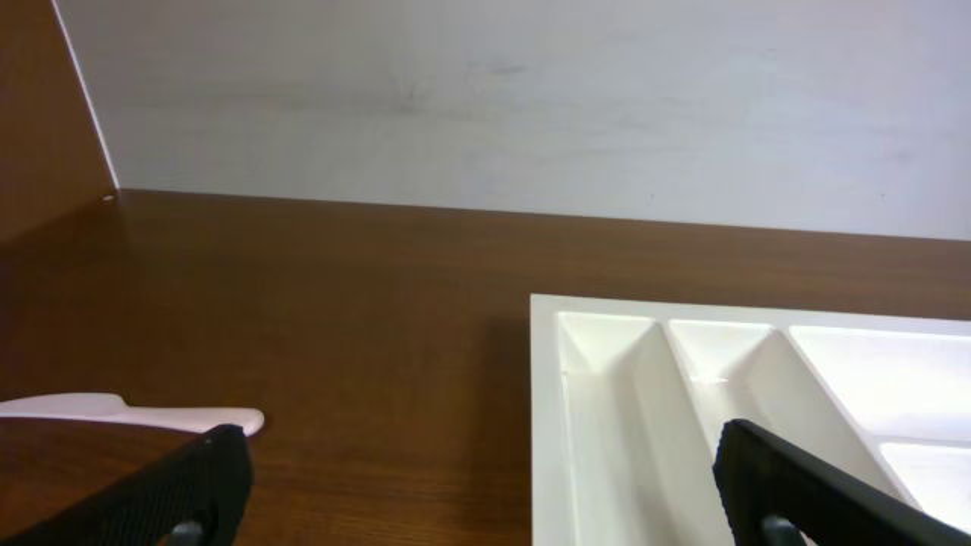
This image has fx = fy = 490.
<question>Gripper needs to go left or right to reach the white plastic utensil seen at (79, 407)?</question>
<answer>left</answer>
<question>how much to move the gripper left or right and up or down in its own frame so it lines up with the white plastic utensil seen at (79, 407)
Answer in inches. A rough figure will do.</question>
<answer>left 11 inches; down 6 inches</answer>
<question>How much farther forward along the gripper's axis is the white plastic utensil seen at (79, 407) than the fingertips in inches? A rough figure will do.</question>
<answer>~7 inches</answer>
